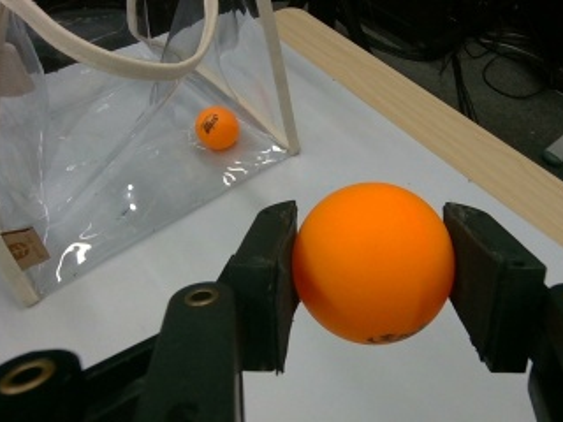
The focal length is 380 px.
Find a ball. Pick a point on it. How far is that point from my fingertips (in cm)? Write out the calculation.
Where the fingertips would meet: pixel (369, 232), depth ≈ 11.2 cm
Ball: pixel (217, 122), depth ≈ 34.5 cm
Ahead = object depth − fingertip depth = 34.5 − 11.2 = 23.3 cm
Right of the fingertips ≈ -11.9 cm
Down from the fingertips ≈ -8.6 cm
Distance = √(ahead² + right² + down²) = √(23.3² + (-11.9)² + (-8.6)²) = 27.5 cm
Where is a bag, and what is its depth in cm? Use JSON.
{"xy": [92, 167], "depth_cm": 35.0}
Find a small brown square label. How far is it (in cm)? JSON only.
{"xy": [21, 240], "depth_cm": 25.5}
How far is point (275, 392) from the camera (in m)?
0.25
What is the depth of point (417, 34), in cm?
156.9
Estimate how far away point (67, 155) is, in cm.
35.7
